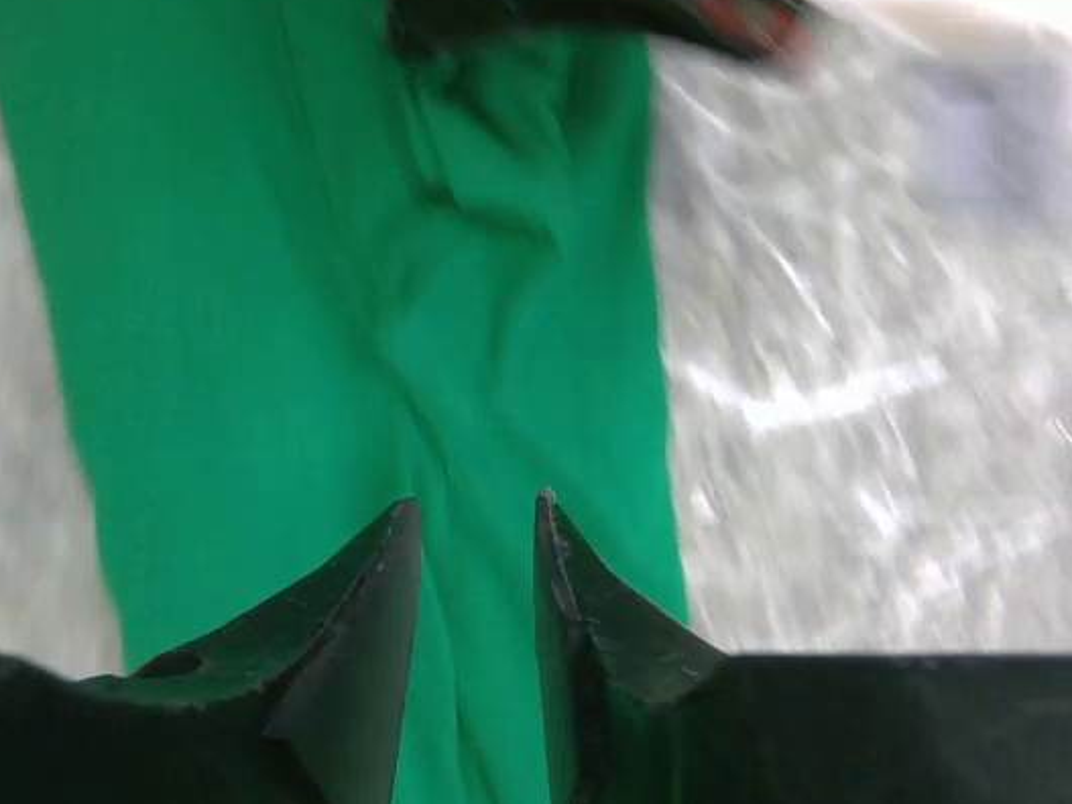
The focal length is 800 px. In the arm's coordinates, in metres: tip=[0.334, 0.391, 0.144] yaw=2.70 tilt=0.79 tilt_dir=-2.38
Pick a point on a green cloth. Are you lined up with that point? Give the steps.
Green cloth: at (348, 281)
Spot straight below the gripper: (365, 427)
Offset right in the image: about -0.004 m
Offset up in the image: about 0.047 m
Image right, in the arm's axes = (cos(yaw), sin(yaw)) = (cos(2.70), sin(2.70)) = (-0.904, 0.427)
Image up, in the arm's axes = (-sin(yaw), cos(yaw)) = (-0.427, -0.904)
Move = offset right * image right + offset up * image up = -0.004 * (-0.904, 0.427) + 0.047 * (-0.427, -0.904) = (-0.016, -0.044) m
Target = tip + move = (0.334, 0.391) + (-0.016, -0.044) = (0.318, 0.347) m
Distance to move = sqrt((-0.016)^2 + (-0.044)^2) = 0.047 m
Lined up (within 0.02 m)? 0.047 >= 0.02, so no
